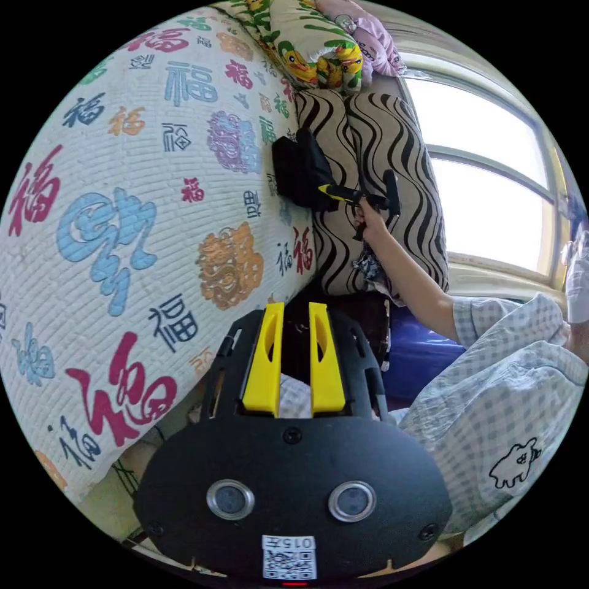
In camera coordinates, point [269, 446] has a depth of 4.3cm.
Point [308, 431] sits 4.7cm from the camera.
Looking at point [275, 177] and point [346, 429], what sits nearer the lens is point [346, 429].
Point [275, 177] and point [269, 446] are 43.4cm apart.
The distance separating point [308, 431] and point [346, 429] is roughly 1.3cm.
